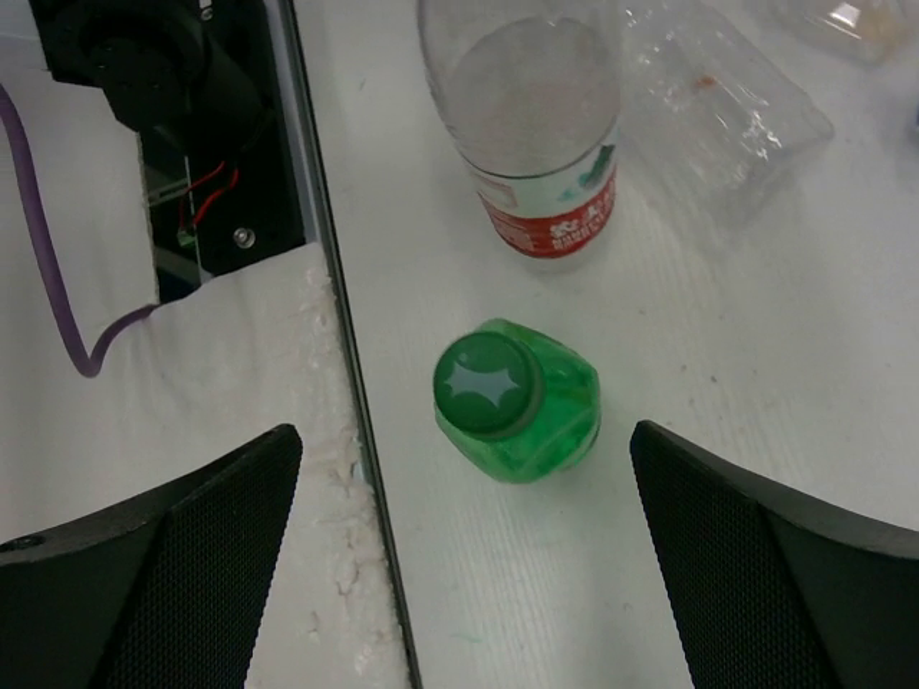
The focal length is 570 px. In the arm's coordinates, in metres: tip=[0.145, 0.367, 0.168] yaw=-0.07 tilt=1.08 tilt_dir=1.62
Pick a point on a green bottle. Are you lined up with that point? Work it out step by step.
Green bottle: at (514, 395)
Spot straight below the gripper: (467, 421)
Error right in the picture ≈ 0.014 m
Error up in the picture ≈ 0.007 m
Picture right, in the arm's axes = (cos(yaw), sin(yaw)) = (cos(-0.07), sin(-0.07)) = (0.998, -0.070)
Picture up, in the arm's axes = (-sin(yaw), cos(yaw)) = (0.070, 0.998)
Move = error right × picture right + error up × picture up = 0.014 × (0.998, -0.070) + 0.007 × (0.070, 0.998) = (0.014, 0.006) m
Target = tip + move = (0.145, 0.367) + (0.014, 0.006) = (0.159, 0.373) m
Distance to move = √(0.014² + 0.006²) = 0.015 m
Lined up (within 0.02 m)? 0.015 < 0.02, so yes
